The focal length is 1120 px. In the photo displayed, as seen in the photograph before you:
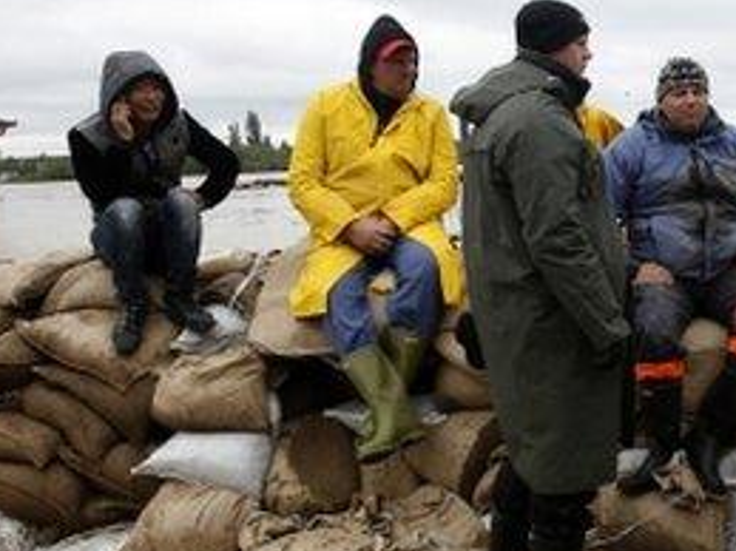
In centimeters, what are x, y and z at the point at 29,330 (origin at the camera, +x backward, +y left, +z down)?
(-435, 121, 20)

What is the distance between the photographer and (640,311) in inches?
132

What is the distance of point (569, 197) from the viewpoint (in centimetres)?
270

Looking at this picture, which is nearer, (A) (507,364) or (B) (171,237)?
(A) (507,364)

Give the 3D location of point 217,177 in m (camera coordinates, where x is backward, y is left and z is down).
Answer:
(-4.63, 0.58, -0.39)

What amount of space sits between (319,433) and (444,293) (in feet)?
2.16

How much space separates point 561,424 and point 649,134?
4.32ft

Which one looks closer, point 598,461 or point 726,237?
point 598,461

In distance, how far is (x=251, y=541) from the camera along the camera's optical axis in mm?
3672

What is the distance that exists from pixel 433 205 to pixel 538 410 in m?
1.30

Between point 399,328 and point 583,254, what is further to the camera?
point 399,328

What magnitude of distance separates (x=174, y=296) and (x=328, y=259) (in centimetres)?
75

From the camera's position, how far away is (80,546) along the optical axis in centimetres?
409

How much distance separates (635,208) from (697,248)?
10.9 inches

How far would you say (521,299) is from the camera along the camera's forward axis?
9.28 feet

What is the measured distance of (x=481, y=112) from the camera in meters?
2.91

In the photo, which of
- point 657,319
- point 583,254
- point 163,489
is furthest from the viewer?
point 163,489

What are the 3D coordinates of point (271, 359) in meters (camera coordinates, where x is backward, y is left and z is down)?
(-4.01, 0.33, 0.29)

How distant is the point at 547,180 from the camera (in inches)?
106

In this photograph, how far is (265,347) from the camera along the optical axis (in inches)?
156

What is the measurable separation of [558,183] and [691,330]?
1.08m

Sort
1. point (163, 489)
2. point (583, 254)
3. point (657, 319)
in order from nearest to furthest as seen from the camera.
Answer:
1. point (583, 254)
2. point (657, 319)
3. point (163, 489)

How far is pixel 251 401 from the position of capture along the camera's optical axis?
3.95 metres
